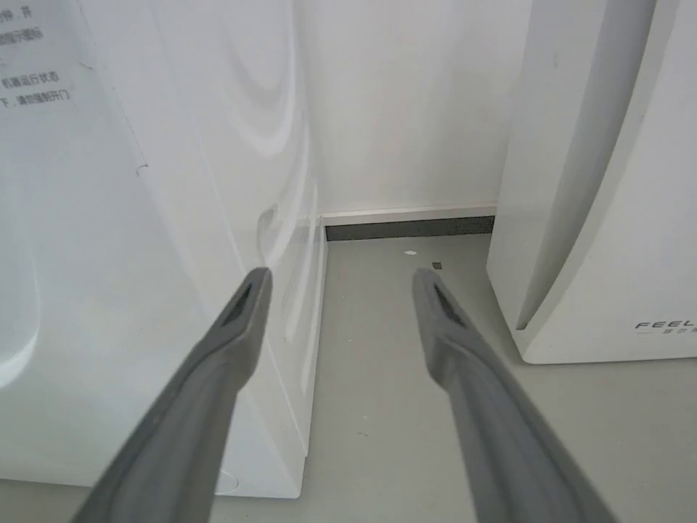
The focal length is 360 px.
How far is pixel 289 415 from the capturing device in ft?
1.172

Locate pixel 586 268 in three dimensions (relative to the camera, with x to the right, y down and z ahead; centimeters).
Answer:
(25.1, 0.7, 38.3)

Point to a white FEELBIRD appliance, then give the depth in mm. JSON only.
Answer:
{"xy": [656, 182], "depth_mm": 314}

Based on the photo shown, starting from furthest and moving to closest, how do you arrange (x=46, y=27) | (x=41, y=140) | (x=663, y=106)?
(x=663, y=106), (x=41, y=140), (x=46, y=27)

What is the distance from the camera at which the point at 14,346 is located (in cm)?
25.3

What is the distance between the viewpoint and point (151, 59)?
14.6 cm

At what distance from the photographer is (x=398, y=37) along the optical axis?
552mm

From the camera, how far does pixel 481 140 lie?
0.649 m

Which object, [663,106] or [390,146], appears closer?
[663,106]

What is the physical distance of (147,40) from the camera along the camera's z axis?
0.468 feet

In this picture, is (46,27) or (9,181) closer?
(46,27)

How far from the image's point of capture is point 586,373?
51.9 centimetres

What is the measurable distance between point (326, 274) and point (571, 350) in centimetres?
42.3

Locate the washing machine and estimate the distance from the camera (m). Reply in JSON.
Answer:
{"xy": [54, 255], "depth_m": 0.171}

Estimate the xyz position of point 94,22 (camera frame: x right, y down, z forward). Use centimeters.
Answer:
(-8.6, -8.1, 11.4)

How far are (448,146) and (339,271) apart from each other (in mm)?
312

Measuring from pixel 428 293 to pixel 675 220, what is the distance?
37.5 cm

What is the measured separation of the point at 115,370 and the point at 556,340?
49.9 cm

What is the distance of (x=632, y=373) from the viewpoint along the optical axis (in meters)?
0.511
